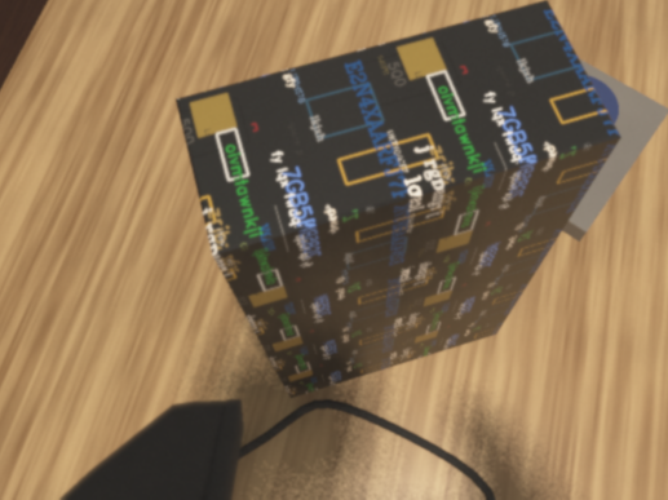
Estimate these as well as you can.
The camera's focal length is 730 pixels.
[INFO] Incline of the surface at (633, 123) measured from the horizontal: 0 degrees
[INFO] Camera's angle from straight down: 21 degrees
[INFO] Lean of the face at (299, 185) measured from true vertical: 90 degrees
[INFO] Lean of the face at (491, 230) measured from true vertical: 0 degrees
